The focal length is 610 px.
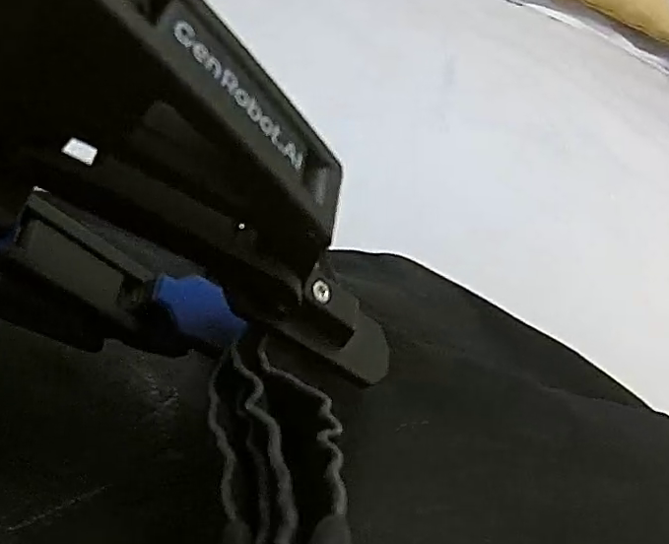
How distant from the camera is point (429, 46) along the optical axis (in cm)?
74.0

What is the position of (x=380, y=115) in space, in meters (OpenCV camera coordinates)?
(0.042, -0.137, 0.524)

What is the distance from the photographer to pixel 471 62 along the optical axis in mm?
742

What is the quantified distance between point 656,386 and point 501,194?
196 millimetres

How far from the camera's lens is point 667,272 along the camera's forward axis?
1.547ft

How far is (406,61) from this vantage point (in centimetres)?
66.2

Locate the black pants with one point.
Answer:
(517,514)

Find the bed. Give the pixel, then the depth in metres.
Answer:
[517,150], 0.555 metres

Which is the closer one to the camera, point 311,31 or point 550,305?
point 550,305

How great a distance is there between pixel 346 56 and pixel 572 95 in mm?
358

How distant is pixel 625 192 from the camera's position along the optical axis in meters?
0.57

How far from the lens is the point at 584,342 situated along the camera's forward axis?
1.156 ft

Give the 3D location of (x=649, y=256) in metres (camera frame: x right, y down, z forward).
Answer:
(0.275, -0.021, 0.483)

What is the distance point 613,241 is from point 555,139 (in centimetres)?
18.5

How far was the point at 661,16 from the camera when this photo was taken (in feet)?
4.28

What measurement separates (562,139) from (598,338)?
33.5cm

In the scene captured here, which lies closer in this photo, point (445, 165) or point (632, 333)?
point (632, 333)

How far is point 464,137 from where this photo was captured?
539mm
